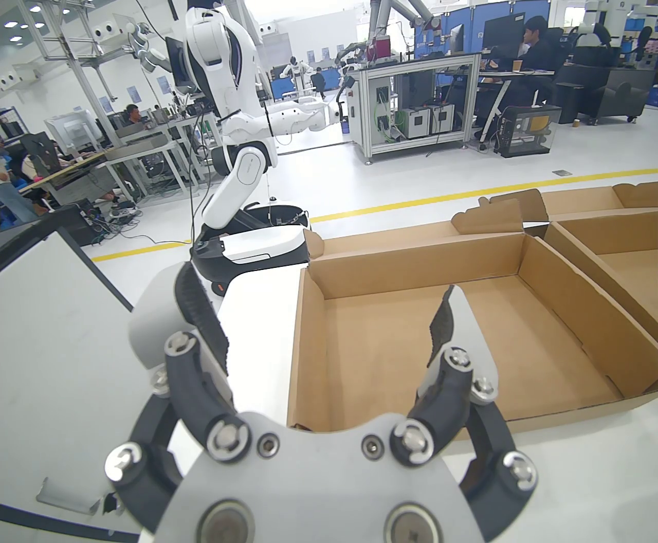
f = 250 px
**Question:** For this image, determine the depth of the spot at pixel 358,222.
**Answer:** 78.9 in

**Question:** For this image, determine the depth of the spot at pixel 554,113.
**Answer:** 88.2 in

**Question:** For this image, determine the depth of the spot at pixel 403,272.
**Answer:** 14.3 in

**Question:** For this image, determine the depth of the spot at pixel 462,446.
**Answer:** 8.3 in

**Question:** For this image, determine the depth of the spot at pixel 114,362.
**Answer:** 17.9 in

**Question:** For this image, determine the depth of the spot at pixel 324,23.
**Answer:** 149.9 in

